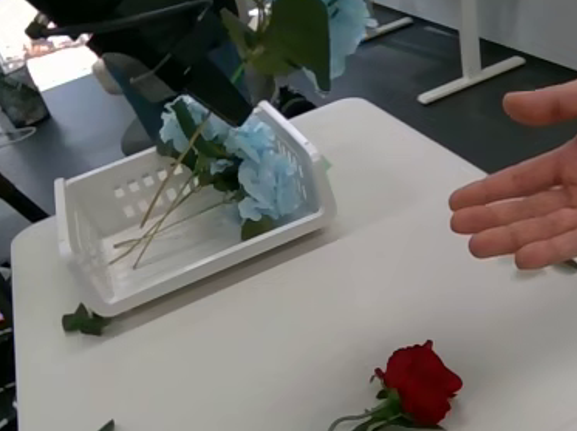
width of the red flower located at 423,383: 2.1 in
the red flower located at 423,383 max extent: 3.1 in
